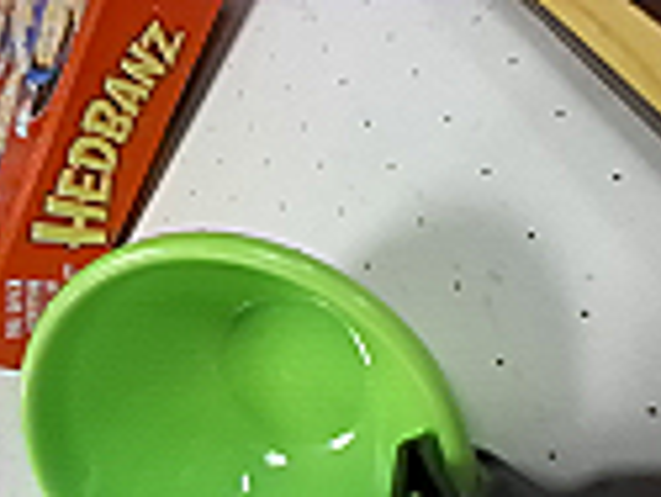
The spot at (x=203, y=441) sits 16cm from the camera.
Comparing how far the spot at (x=621, y=330) and the spot at (x=124, y=92) are from the camera, the farther is the spot at (x=124, y=92).
The depth at the spot at (x=505, y=473) is 11cm.
The estimated depth of the spot at (x=378, y=325) from the camera is 10cm.
In the depth comparison of the spot at (x=626, y=335) and the spot at (x=118, y=388), the closer one is the spot at (x=626, y=335).
Measured in 3D, the distance from the spot at (x=124, y=92) to the spot at (x=203, y=441) is 17cm.
The distance of the spot at (x=118, y=388) from the spot at (x=505, y=473) is about 11cm.
The actual distance between the spot at (x=621, y=330) and the spot at (x=378, y=325) is close to 6cm.
